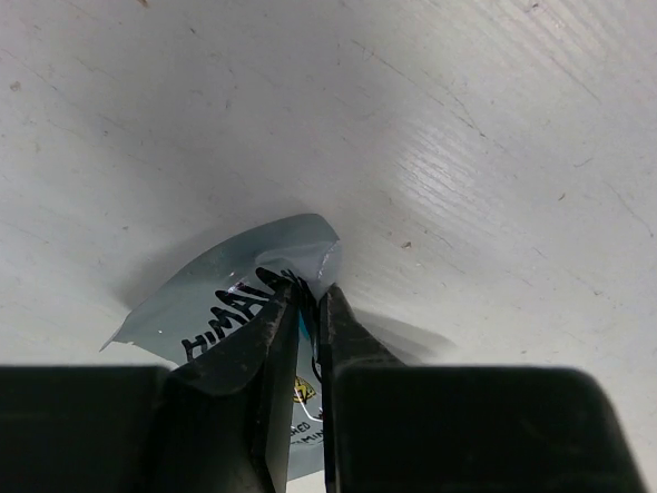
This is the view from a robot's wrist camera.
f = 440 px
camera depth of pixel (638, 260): 0.136 meters
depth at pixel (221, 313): 0.154 meters
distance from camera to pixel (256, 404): 0.074 meters
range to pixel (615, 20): 0.096 meters
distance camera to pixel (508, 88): 0.106 meters
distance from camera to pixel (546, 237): 0.132 meters
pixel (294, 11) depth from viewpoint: 0.098 meters
